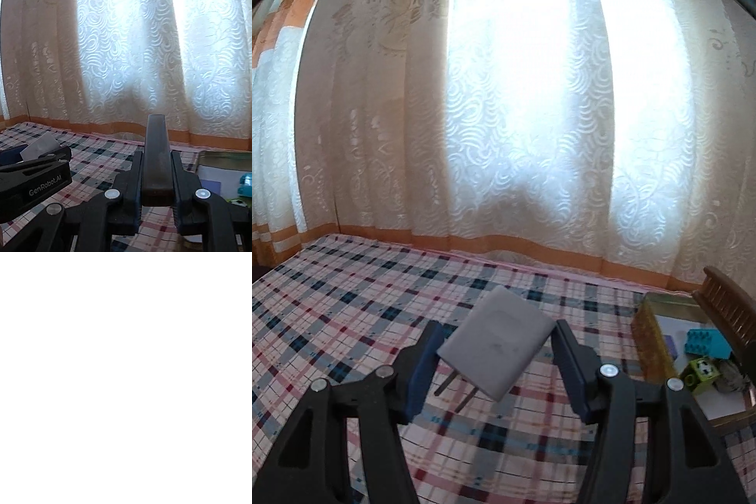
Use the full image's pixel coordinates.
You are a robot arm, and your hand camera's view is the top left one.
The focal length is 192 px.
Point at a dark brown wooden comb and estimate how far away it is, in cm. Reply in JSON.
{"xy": [156, 142], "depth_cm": 11.6}
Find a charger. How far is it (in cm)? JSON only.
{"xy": [41, 144], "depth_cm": 18.6}
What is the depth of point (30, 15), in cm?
48.7
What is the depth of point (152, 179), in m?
0.090
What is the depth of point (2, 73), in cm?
55.8
